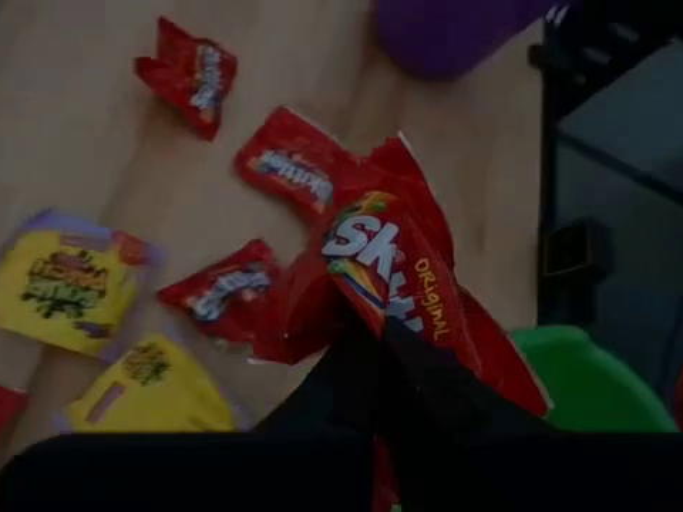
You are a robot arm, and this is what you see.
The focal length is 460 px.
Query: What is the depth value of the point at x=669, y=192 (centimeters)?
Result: 200.5cm.
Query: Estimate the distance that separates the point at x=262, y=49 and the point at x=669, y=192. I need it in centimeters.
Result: 221.5cm.
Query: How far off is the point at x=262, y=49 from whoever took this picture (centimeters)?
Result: 36.9cm.
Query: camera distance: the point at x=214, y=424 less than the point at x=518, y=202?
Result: Yes.
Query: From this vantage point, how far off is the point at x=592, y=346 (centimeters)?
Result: 21.3cm.
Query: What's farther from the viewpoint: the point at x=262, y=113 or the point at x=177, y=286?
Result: The point at x=262, y=113.
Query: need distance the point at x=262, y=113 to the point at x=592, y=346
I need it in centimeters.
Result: 26.9cm.
